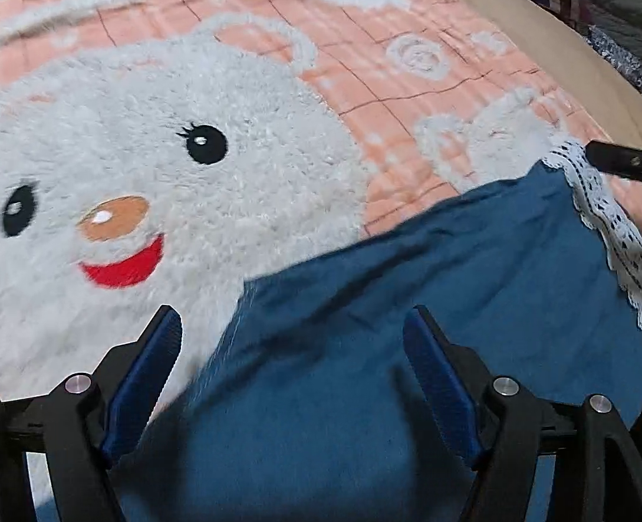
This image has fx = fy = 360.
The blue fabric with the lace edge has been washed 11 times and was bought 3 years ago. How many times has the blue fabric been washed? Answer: 11 times.
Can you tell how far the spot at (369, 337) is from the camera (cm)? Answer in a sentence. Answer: It's roughly 15.3 centimetres from the lens.
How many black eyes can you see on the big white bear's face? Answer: There are two black eyes.
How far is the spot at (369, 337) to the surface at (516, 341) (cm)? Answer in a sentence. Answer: That's roughly 8.3 centimetres.
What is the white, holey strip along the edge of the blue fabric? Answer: Lace trim.
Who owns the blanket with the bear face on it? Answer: Can't tell from the photo.
